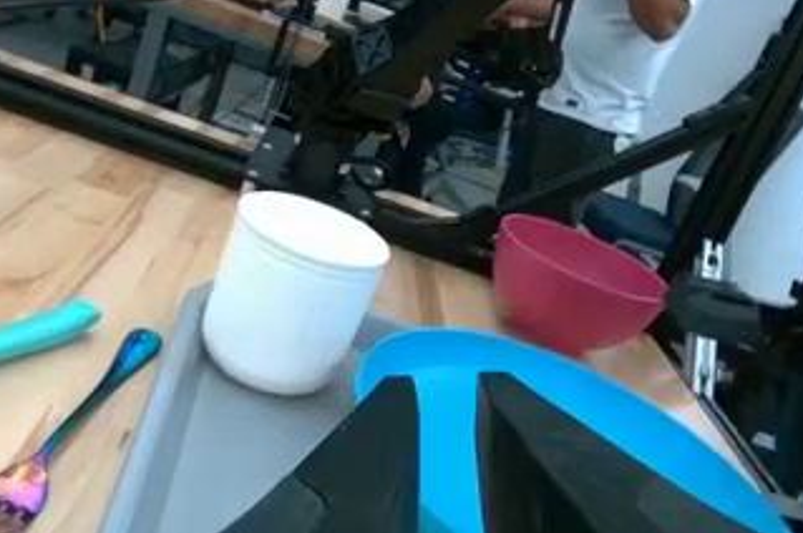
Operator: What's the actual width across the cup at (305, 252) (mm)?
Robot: approximately 82 millimeters
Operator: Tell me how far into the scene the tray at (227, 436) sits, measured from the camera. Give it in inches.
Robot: approximately 15.9 inches
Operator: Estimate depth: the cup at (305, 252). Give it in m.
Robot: approximately 0.414 meters
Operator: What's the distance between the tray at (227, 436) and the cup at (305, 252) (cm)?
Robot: approximately 9.9 centimeters
